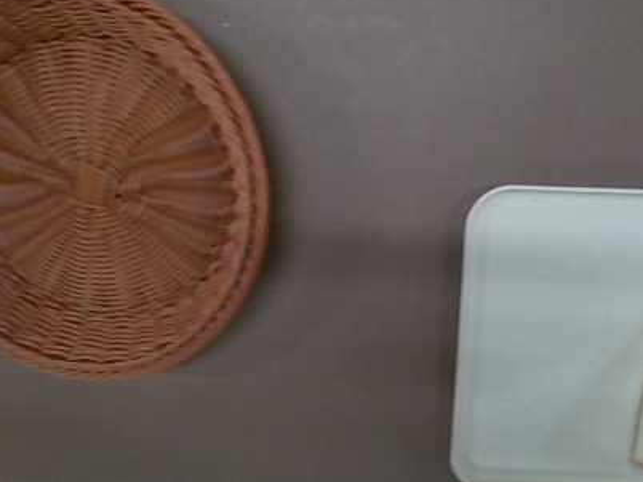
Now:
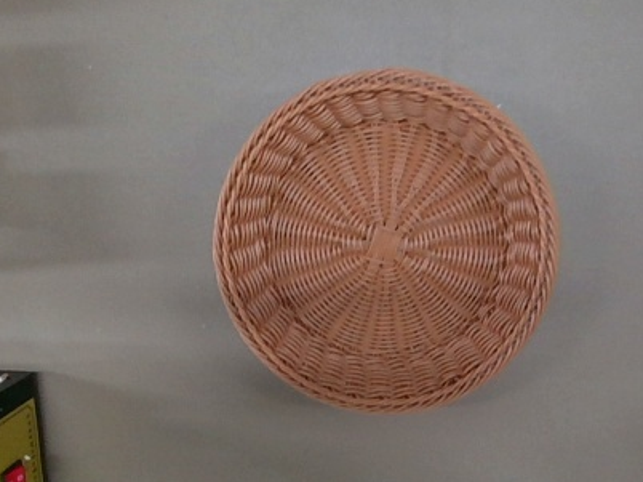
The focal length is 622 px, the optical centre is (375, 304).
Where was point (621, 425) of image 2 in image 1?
[384, 411]
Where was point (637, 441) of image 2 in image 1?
[403, 430]
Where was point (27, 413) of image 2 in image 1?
out of view
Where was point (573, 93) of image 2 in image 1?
[313, 13]
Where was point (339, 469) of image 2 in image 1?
[76, 436]
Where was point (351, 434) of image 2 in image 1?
[85, 399]
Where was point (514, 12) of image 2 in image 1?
out of view
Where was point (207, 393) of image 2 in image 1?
out of view
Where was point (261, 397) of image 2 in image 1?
out of view
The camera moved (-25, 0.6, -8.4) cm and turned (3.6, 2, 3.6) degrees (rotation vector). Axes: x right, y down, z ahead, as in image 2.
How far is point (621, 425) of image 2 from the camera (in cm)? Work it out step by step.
In image 1: (384, 411)
Lens distortion: small
Without the rotation = (384, 411) rotated by (-3.6, -2, -3.6) degrees = (370, 452)
Shift in x = 370 - 621 = -251 px
Pixels from centre = 370 - 375 = -5 px
Depth = (focal length × move right - pixels from centre × move ahead) / shift = (622 × (-25) - (-5) × (-8.4)) / (-251) = (-15550 - 42) / (-251) = -15592 / (-251) = 62.1 cm
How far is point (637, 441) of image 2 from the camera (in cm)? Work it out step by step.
In image 1: (403, 430)
Lens distortion: small
Without the rotation = (403, 430) rotated by (-3.6, -2, -3.6) degrees = (391, 470)
Shift in x = 391 - 637 = -246 px
Pixels from centre = 391 - 375 = 16 px
Depth = (focal length × move right - pixels from centre × move ahead) / shift = (622 × (-25) - 16 × (-8.4)) / (-246) = (-15550 - (-134.4)) / (-246) = -15415.6 / (-246) = 62.7 cm
